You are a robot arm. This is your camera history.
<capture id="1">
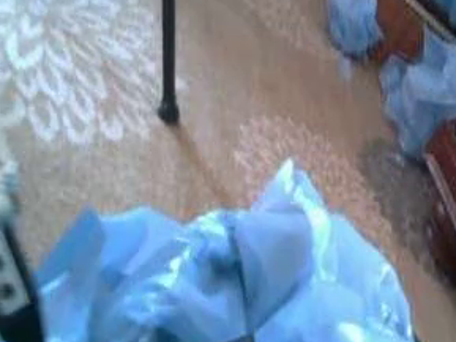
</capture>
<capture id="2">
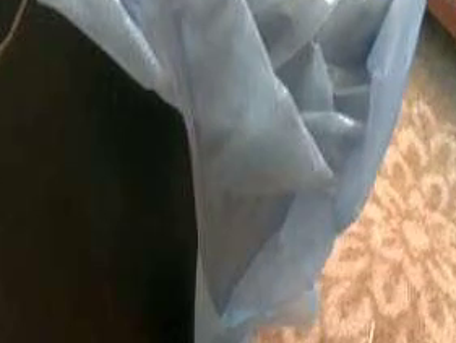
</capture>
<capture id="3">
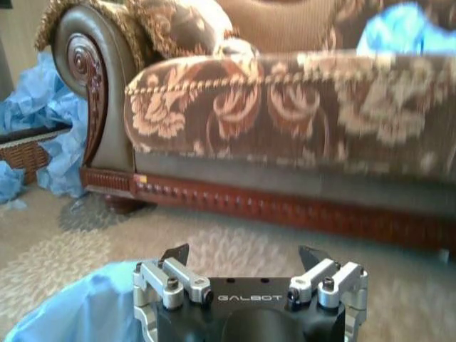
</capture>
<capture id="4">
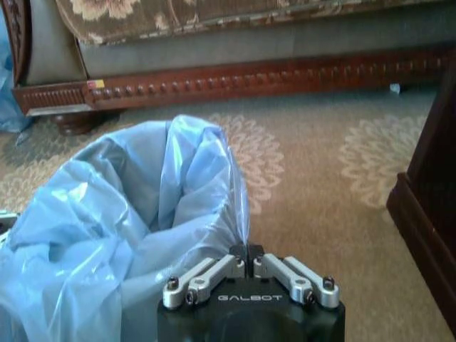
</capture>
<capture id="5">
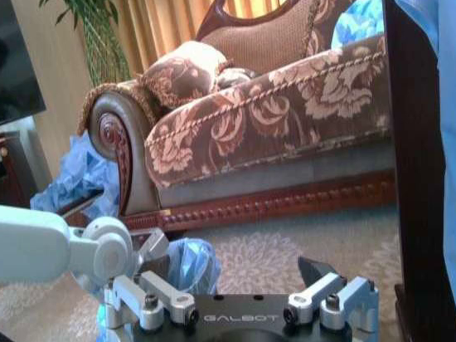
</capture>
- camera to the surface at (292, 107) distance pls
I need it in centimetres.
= 86.6
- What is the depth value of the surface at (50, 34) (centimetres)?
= 250.9
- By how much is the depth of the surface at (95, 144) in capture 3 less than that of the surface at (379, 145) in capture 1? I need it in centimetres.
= 27.3
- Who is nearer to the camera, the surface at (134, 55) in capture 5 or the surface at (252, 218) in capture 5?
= surface at (252, 218) in capture 5
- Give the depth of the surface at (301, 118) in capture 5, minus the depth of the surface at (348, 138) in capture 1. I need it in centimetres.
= -25.4
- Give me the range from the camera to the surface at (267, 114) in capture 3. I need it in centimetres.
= 61.8
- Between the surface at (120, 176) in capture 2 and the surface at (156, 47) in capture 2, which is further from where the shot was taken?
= surface at (120, 176) in capture 2
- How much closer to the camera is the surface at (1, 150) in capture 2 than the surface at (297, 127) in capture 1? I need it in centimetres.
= 88.5
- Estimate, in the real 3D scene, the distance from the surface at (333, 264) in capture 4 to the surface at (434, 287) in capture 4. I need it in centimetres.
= 16.3
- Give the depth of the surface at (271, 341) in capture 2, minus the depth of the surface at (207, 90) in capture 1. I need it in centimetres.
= -51.4
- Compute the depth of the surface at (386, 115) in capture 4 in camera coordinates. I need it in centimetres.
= 77.6
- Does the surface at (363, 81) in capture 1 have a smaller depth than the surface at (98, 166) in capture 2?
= No.
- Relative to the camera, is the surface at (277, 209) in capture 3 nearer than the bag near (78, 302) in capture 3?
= No.
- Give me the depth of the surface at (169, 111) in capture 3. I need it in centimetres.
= 69.4
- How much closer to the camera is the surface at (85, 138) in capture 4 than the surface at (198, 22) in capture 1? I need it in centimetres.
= 19.2
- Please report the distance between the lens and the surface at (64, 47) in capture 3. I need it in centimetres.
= 80.9
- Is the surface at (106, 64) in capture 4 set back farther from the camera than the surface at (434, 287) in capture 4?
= Yes.
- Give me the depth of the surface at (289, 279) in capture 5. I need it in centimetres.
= 87.5
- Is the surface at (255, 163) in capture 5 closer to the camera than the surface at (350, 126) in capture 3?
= No.
